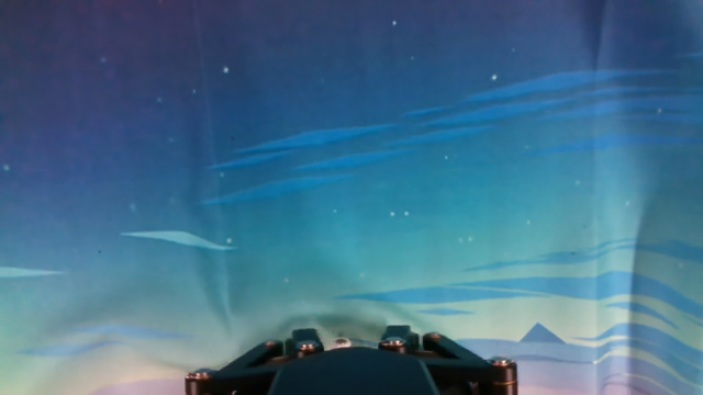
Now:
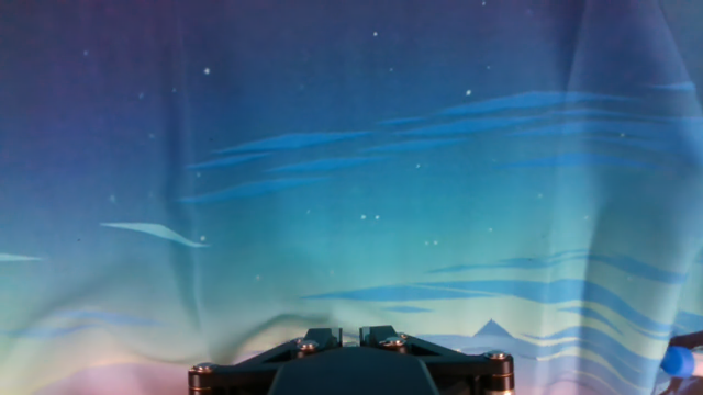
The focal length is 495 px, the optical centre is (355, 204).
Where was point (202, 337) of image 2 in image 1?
[232, 345]
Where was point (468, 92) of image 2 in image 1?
[494, 77]
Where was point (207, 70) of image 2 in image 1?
[225, 69]
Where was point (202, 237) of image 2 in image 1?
[228, 239]
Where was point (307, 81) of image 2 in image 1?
[326, 75]
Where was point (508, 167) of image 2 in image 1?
[540, 153]
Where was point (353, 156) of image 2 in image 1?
[377, 150]
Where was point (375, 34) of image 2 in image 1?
[394, 23]
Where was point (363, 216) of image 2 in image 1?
[391, 213]
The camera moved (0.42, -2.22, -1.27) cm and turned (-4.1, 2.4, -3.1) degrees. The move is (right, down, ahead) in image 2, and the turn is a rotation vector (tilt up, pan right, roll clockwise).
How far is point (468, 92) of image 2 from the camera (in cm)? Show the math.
In image 1: (494, 77)
Lens distortion: small
Without the rotation = (494, 77) rotated by (4.1, -2.4, 3.1) degrees = (482, 47)
Disparity in y = 47 - 92 = -45 px
Pixels from centre = 47 - 204 = -157 px
Depth = (focal length * move down - pixels from centre * move ahead) / disparity = (495 * (-2.22) - (-157) * (-1.27)) / (-45) = (-1098.9 - 199.39) / (-45) = -1298.29 / (-45) = 28.9 cm
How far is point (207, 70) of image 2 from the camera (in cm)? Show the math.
In image 1: (225, 69)
Lens distortion: small
Without the rotation = (225, 69) rotated by (4.1, -2.4, 3.1) degrees = (208, 21)
Disparity in y = 21 - 70 = -49 px
Pixels from centre = 21 - 204 = -183 px
Depth = (focal length * move down - pixels from centre * move ahead) / disparity = (495 * (-2.22) - (-183) * (-1.27)) / (-49) = (-1098.9 - 232.41) / (-49) = -1331.31 / (-49) = 27.2 cm
